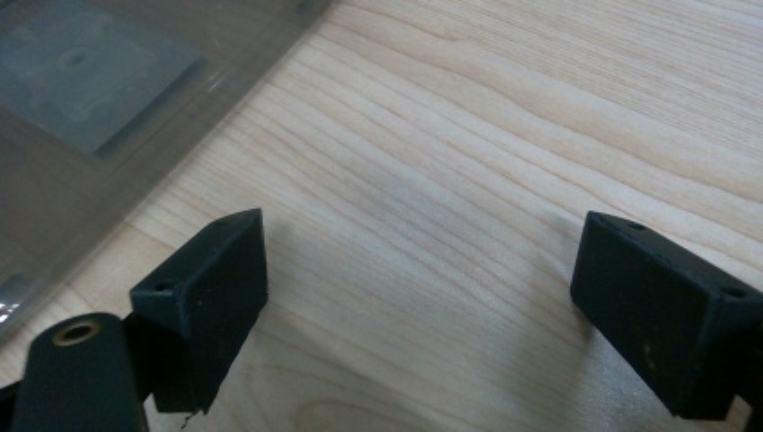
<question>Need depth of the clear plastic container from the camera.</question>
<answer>about 133 millimeters</answer>
